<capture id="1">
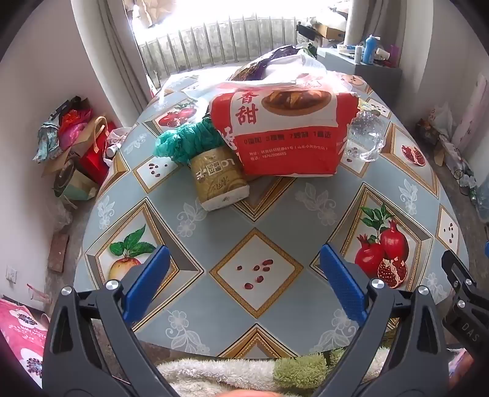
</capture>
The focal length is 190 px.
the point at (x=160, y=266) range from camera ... 0.10 m.
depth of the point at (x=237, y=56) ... 1.84 m.
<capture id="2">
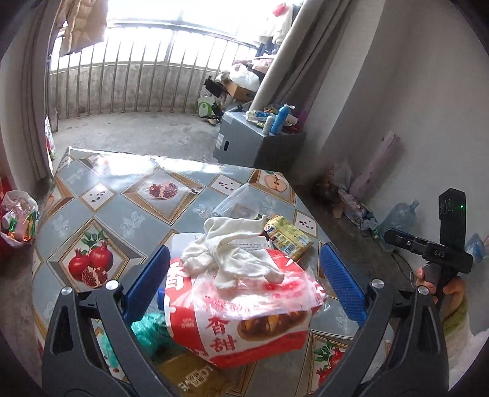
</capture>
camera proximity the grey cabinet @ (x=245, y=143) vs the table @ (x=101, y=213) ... The table.
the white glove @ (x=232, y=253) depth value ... 0.19 m.
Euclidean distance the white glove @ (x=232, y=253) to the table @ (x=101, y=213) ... 0.26 m.
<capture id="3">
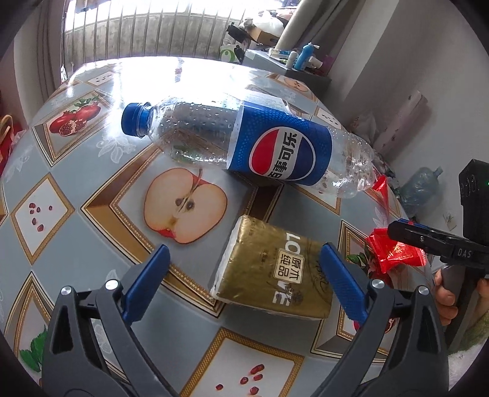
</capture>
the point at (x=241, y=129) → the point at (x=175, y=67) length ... 0.31 m.
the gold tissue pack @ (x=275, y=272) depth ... 0.10 m.
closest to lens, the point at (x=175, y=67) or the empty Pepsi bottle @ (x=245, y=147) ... The empty Pepsi bottle @ (x=245, y=147).
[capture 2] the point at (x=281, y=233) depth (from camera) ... 0.36 m.
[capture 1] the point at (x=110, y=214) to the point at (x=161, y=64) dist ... 2.45 m.
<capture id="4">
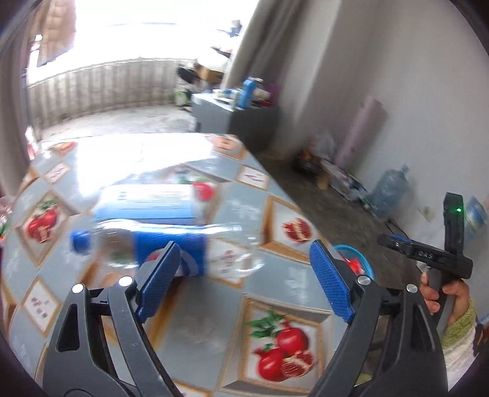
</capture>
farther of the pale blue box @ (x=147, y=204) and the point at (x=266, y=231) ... The point at (x=266, y=231).
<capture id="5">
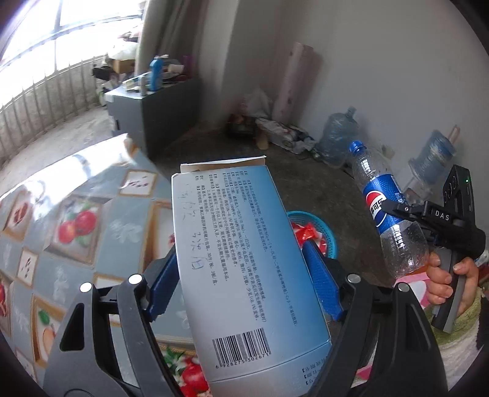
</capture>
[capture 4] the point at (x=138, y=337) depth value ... 0.04 m.
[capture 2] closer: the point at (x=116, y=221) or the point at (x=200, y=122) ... The point at (x=116, y=221).
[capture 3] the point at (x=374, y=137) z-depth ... 1.32 m.
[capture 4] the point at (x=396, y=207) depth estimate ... 1.18 m.
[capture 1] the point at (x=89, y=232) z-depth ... 0.21 m.
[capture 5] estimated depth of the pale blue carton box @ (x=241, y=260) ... 0.09 m.
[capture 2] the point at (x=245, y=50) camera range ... 1.78 m.
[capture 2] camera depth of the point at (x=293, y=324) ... 0.15 m.
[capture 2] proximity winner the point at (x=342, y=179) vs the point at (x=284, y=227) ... The point at (x=284, y=227).
